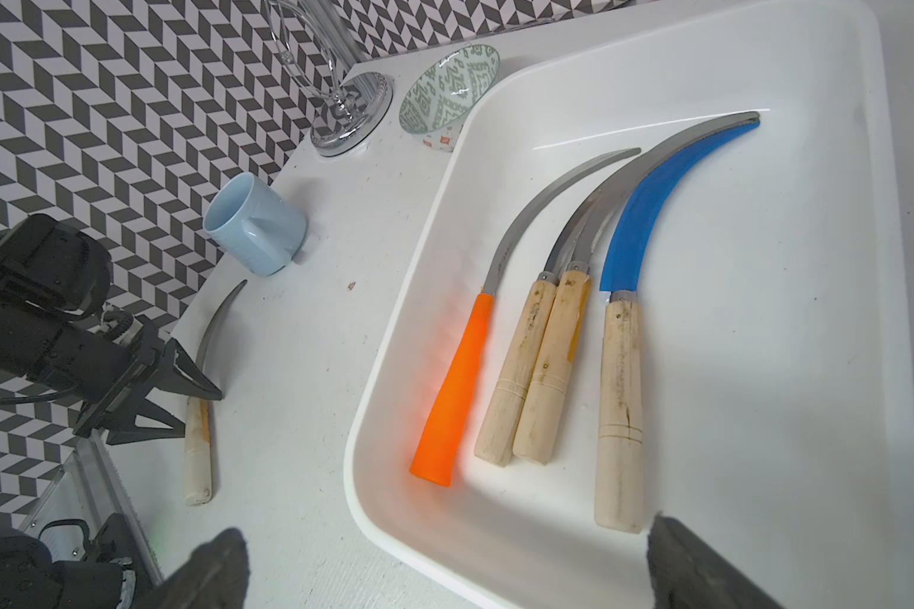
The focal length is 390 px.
> Please indicate whether the grey-bladed sickle at <599, 162> is to the right or left of the gripper jaws in the image.
(A) left
(B) right
B
> Which direction, right or left, gets the orange-handled sickle at <434, 460> over to the grey-bladed sickle at <599, 162>?
(A) right
(B) left
A
> Which way along the image's horizontal axis does the white tray at <780, 438> need to go to meet the grey-bladed sickle at <599, 162>? Choose left or right.
(A) right
(B) left
B
> In terms of the image's left and right, which way does the blue-bladed sickle at <619, 489> go to reach the orange-handled sickle at <434, 460>?
(A) right
(B) left
B
> If the grey-bladed sickle at <599, 162> were slid to the white tray at <780, 438>, which way would it move in the image, down or up?
(A) up
(B) down
B
> The grey-bladed sickle at <599, 162> is staying where it is; to get the blue-bladed sickle at <619, 489> there, must it go farther from the camera or closer to it?
(A) closer
(B) farther
B
> Would getting the white tray at <780, 438> to the grey-bladed sickle at <599, 162> involve moving it closer to the camera or farther from the camera?
(A) farther
(B) closer
A
